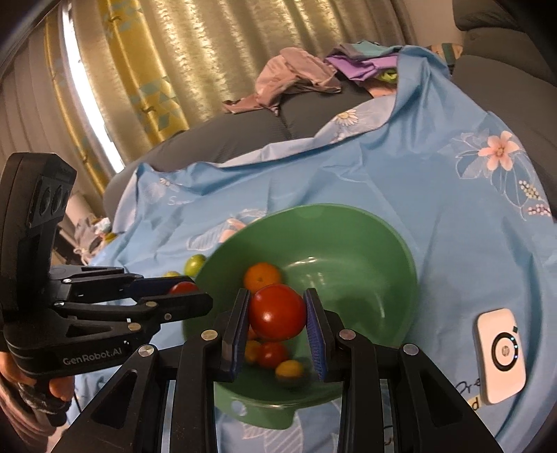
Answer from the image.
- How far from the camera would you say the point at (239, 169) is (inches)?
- roughly 23.0 inches
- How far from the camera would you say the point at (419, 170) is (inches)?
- roughly 14.5 inches
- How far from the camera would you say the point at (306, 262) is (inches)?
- roughly 10.3 inches
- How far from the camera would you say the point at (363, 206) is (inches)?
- roughly 13.1 inches
